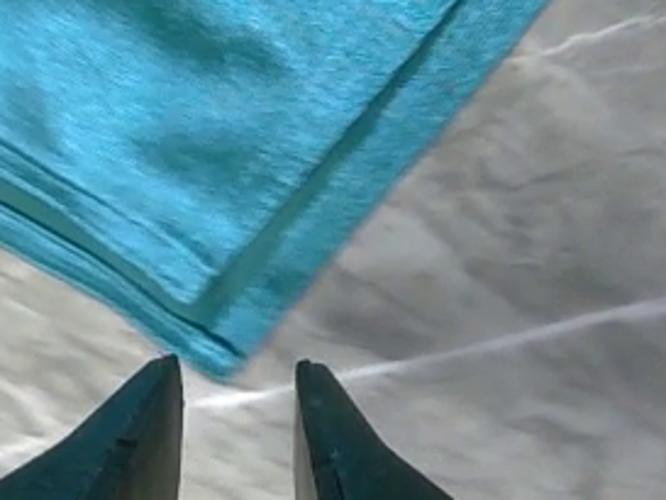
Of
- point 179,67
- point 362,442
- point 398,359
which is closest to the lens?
point 362,442

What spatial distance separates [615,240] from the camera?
14.8 centimetres

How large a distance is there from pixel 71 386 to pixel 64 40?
0.257 feet

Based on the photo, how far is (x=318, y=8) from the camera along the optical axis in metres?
0.137

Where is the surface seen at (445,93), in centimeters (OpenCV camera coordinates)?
(1.6, -2.2, 13.9)

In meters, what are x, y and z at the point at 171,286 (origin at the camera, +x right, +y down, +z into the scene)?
(-0.029, 0.007, 0.173)

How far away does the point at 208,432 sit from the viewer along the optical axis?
7.63 inches

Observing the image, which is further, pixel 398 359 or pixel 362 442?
pixel 398 359

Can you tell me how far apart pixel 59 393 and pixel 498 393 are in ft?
0.298

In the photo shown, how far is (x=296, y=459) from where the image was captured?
0.184 metres

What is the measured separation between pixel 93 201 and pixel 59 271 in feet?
0.065

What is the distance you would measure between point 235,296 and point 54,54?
0.169 feet

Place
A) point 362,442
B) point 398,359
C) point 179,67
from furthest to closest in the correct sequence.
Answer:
point 398,359 → point 179,67 → point 362,442

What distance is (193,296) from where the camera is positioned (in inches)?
6.78

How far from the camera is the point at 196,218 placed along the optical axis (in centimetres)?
16.2

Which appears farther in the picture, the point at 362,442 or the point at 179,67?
the point at 179,67

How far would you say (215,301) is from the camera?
0.564 ft

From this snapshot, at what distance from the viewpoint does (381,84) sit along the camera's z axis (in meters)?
0.140

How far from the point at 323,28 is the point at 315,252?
0.040 m

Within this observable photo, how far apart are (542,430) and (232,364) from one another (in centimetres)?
5.8

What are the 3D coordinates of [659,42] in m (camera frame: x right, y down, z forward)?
(0.043, -0.027, 0.130)

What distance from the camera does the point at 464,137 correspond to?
0.472ft

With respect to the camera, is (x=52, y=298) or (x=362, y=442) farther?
(x=52, y=298)
